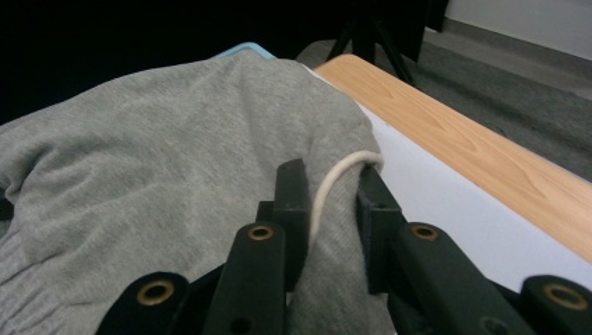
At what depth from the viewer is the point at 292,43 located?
1479 millimetres

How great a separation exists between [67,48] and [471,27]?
176.9cm

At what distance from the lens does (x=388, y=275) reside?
0.07 m

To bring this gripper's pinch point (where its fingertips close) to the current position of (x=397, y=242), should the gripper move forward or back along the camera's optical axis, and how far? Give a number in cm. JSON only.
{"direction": "back", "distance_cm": 4.2}

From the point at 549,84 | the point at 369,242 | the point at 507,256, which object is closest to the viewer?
the point at 369,242

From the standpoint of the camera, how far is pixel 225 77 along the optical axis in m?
0.19

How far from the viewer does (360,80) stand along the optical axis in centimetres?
49.9

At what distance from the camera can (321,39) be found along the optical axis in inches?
62.12

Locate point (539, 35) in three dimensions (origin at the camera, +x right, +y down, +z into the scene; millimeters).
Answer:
(1084, -584, 1338)

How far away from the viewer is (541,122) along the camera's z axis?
1.21 m

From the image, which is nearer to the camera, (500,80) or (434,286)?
(434,286)

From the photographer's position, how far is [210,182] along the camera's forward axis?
0.532ft

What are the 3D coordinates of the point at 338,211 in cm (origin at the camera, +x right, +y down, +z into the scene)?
(1.2, 1.2, 8.4)

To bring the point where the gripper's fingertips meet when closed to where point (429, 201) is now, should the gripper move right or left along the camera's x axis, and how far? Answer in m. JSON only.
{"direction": "right", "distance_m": 0.130}

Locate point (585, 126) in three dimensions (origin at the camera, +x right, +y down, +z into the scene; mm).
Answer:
(1125, -158, 1170)

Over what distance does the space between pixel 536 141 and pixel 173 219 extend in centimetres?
142.2

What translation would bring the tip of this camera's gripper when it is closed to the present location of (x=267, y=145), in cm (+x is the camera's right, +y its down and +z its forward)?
(-2.4, -1.8, 4.8)

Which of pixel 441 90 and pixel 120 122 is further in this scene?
pixel 441 90

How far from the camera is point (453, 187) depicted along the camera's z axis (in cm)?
32.0

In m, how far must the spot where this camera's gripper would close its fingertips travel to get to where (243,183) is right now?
0.06

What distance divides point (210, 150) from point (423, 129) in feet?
1.07

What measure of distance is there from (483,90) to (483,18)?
0.41 meters

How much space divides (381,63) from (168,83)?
1545 millimetres

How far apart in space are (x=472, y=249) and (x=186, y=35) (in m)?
1.18

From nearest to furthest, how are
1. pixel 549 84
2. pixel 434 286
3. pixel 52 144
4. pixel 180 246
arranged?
pixel 434 286
pixel 180 246
pixel 52 144
pixel 549 84

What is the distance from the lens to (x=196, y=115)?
0.18 metres

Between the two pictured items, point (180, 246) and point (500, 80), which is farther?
point (500, 80)
